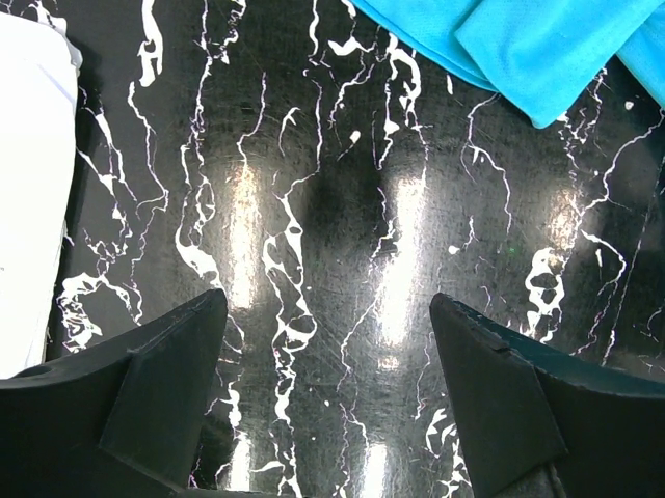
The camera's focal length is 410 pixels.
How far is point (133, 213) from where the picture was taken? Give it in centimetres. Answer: 24.5 centimetres.
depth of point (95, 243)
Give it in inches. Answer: 9.8 inches.
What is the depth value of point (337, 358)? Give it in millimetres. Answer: 266 millimetres.
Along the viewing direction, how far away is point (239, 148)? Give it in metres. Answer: 0.235 metres.
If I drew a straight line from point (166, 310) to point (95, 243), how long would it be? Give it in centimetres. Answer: 6.0 centimetres.
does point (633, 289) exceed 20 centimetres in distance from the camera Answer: Yes.
